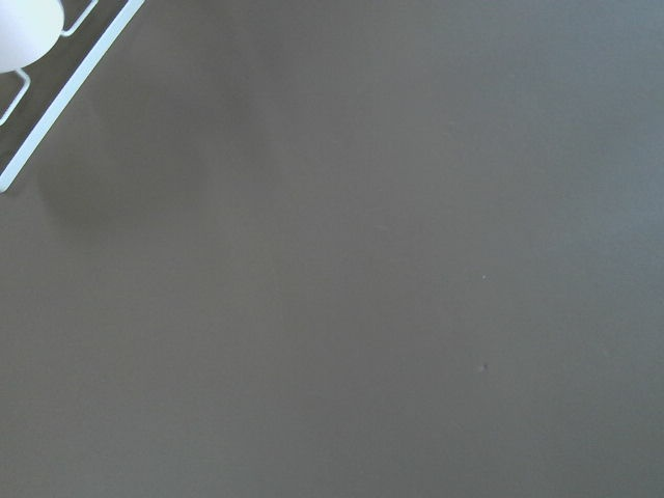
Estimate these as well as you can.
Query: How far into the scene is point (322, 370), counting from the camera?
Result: 34.6cm.
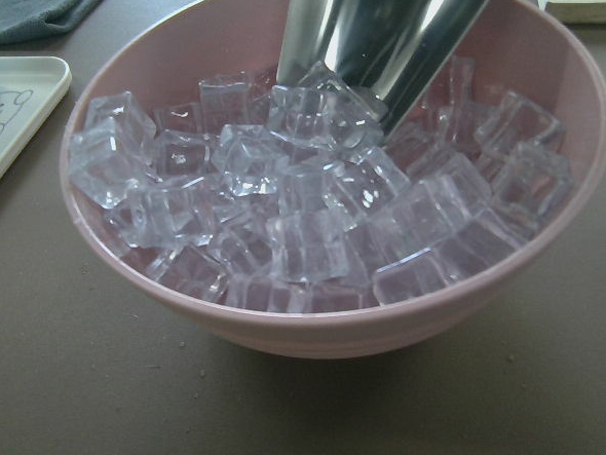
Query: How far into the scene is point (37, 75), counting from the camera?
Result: 38.4cm.
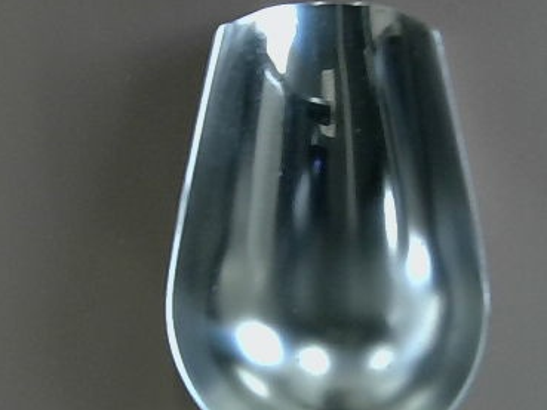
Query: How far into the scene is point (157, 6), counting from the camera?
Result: 24.2cm.
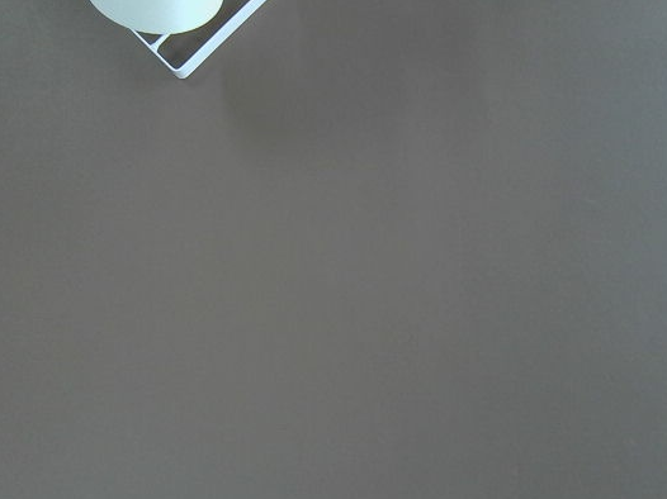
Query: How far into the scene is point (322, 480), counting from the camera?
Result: 38.5cm.
